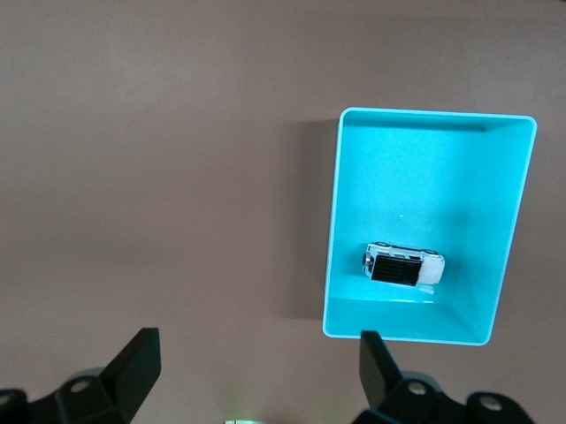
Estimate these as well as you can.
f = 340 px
What's the front-to-back distance from the surface at 19,397 to the surface at 182,60, relative to the camera? Use a full sentence.
The front-to-back separation from the surface at 19,397 back to the surface at 182,60 is 34.4 cm.

Ranking the surface at 151,157 and the surface at 241,410 by distance from the camera, which comes out farther? Use a full sentence.
Between the surface at 151,157 and the surface at 241,410, the object deeper in the scene is the surface at 241,410.

Along the viewing direction, how far away is the surface at 57,239? Use a full sentence.
From where the picture was taken, the surface at 57,239 is about 52.0 cm away.

Please report the distance between the lens and the surface at 542,313. Use a full sentence.
In camera coordinates, the surface at 542,313 has a depth of 51.2 cm.

Need depth of the surface at 371,125 from the camera. Use a full sentence.
The estimated depth of the surface at 371,125 from the camera is 45.5 cm.

Please give distance of the surface at 542,313 from the surface at 57,239. Use a full sentence.
The distance separating the surface at 542,313 and the surface at 57,239 is roughly 74.7 cm.

Q: distance between the surface at 371,125 and the surface at 151,157? Use a full sentence.
The surface at 151,157 lies at a distance from the surface at 371,125 of about 30.7 cm.

Judging from the image, how far is the surface at 241,410 from the surface at 19,397? Use a full sentence.
The segment joining the surface at 241,410 and the surface at 19,397 has a length of 55.4 cm.

